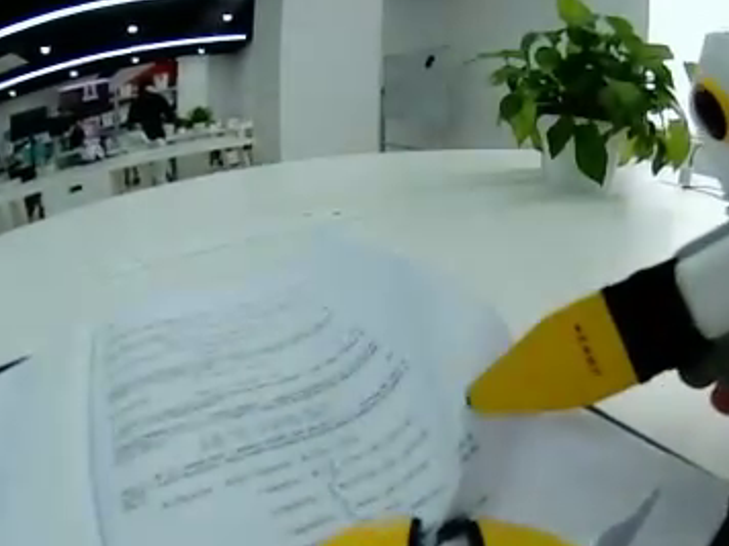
Q1. The printed page at (x=269, y=395) and the surface at (x=605, y=481): which is further from the camera?
A1. printed page at (x=269, y=395)

Q2. Could you tell me how far apart the surface at (x=517, y=258) and the printed page at (x=269, y=395) really are, in cm?
A2. 24.6

Q3. i need the depth for the surface at (x=125, y=405)
Measure in cm.
A3. 17.1

Q4. Quick one: the surface at (x=517, y=258) or the surface at (x=299, y=301), which is farther out from the camera?
A4. surface at (x=517, y=258)

Q5. Which is the more faraway one, the surface at (x=658, y=191) or the surface at (x=232, y=258)?
A5. surface at (x=658, y=191)

Q6. Work out how far the surface at (x=232, y=258) is from the surface at (x=605, y=481). Measure in cm.
A6. 33.5

